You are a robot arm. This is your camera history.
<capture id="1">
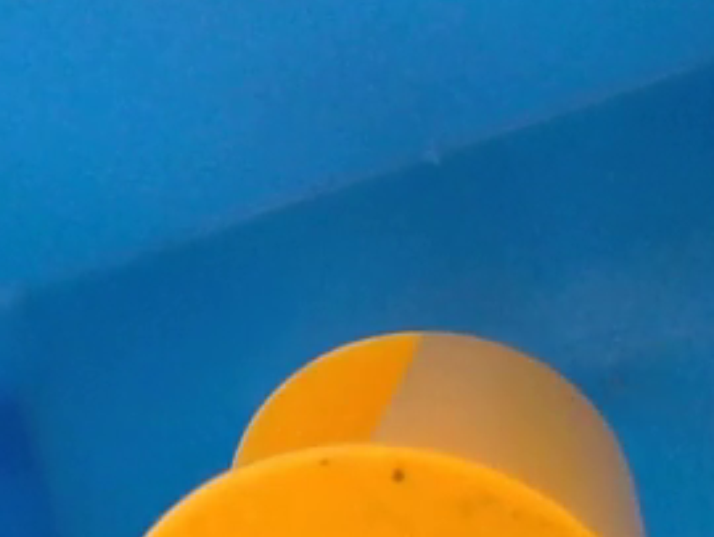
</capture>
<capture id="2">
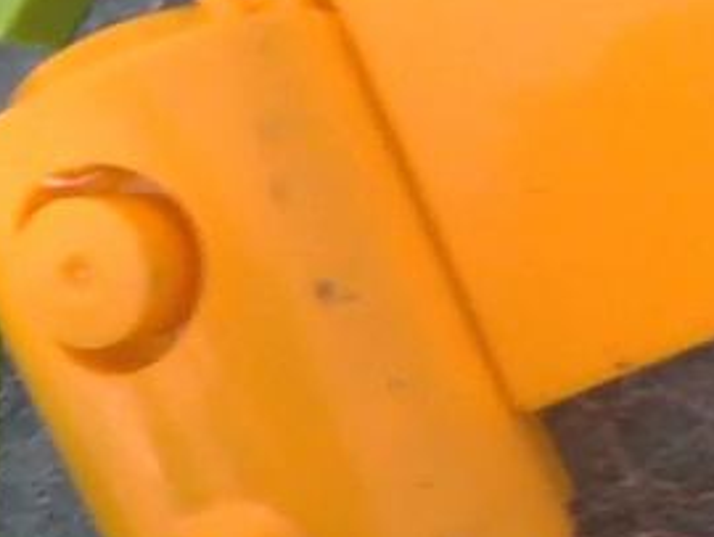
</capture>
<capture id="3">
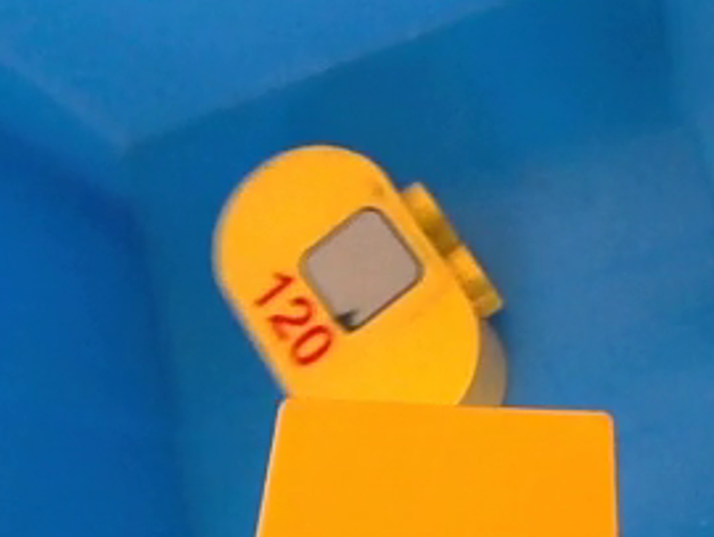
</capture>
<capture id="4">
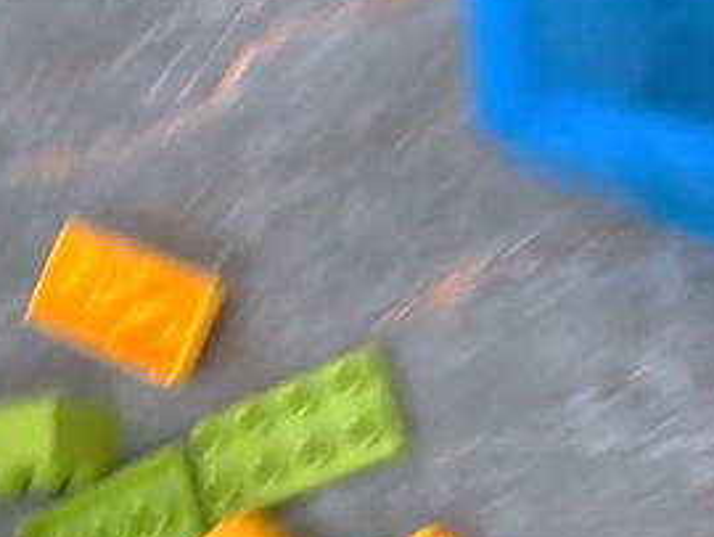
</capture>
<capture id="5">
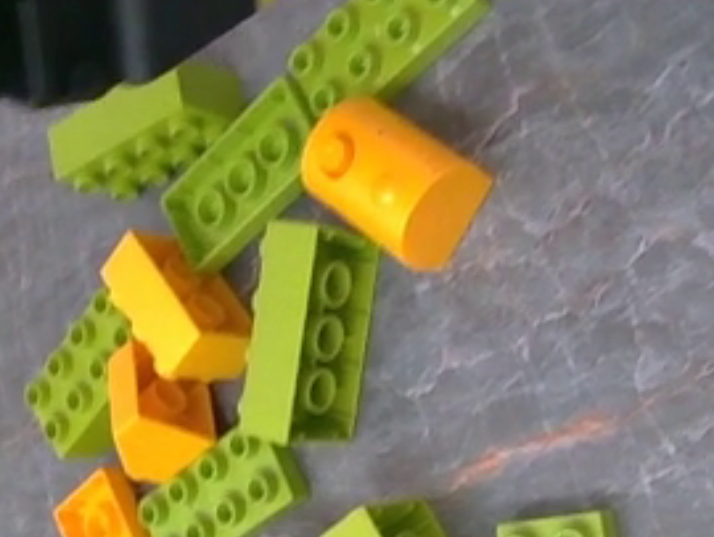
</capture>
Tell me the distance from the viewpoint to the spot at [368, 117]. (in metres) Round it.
0.30 meters, roughly.
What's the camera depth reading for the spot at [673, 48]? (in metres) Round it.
Maybe 0.27 meters.
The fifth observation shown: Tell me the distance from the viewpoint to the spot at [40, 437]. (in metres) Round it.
Somewhere near 0.41 meters.
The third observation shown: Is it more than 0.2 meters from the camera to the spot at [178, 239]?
yes
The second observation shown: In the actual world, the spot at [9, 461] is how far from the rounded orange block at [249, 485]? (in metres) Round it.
Just about 0.05 meters.
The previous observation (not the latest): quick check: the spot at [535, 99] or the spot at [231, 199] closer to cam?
That would be the spot at [535, 99].
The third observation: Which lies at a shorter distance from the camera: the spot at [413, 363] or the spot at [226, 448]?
It's the spot at [413, 363].
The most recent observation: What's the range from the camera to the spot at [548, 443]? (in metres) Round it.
The camera is 0.28 meters from the spot at [548, 443].
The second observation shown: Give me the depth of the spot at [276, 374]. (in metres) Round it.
It's 0.07 meters away.
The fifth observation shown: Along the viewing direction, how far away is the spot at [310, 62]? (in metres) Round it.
I'd say 0.33 meters.
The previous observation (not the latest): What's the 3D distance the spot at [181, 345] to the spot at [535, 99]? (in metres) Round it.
That's roughly 0.13 meters.
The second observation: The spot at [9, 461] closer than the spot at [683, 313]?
no
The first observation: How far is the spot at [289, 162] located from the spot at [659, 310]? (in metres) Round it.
Around 0.06 meters.
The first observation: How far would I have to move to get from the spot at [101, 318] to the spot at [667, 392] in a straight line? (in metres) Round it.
Best guess: 0.09 meters.
